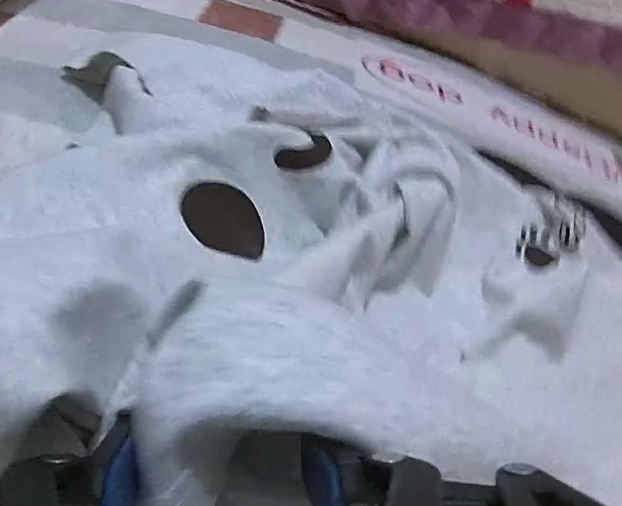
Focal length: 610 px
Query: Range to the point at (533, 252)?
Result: 11.5 inches
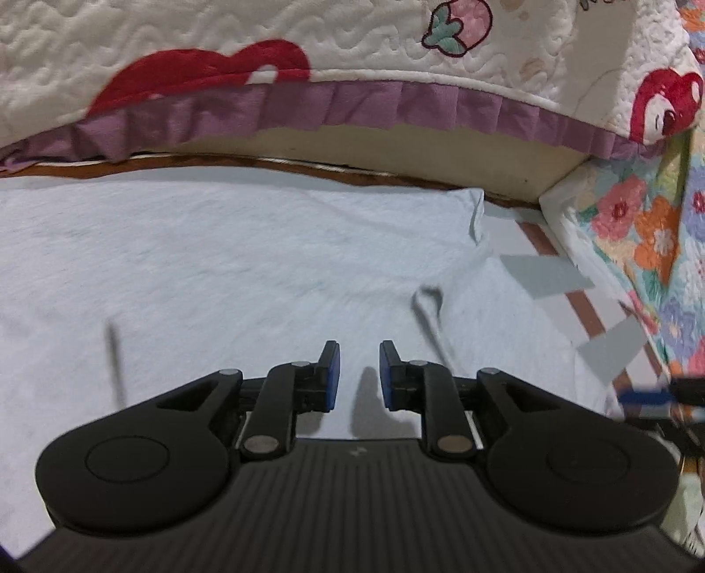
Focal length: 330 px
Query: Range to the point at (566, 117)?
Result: 12.6 inches
